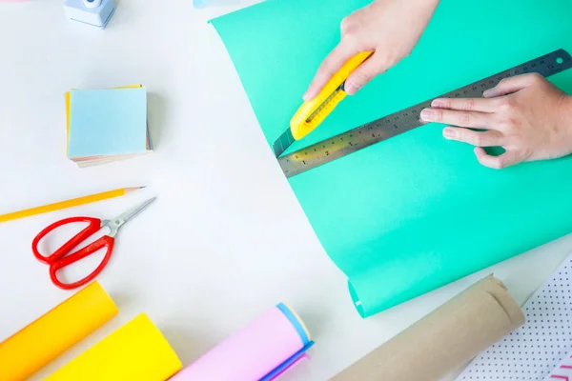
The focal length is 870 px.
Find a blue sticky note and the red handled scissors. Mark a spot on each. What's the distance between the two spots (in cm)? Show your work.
Blue sticky note: at (108, 122), depth ≈ 87.7 cm
Red handled scissors: at (89, 250), depth ≈ 84.3 cm
Offset in the image plane ≈ 12.8 cm
Depth offset = 87.7 - 84.3 = 3.4 cm
Total distance = sqrt(offset in the image plane^2 + depth offset^2) = sqrt(12.8^2 + 3.4^2) = 13.2 cm
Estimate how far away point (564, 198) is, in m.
0.89
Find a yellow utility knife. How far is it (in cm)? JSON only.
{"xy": [318, 106], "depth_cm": 85.2}
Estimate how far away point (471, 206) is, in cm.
88.3
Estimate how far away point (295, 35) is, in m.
0.95
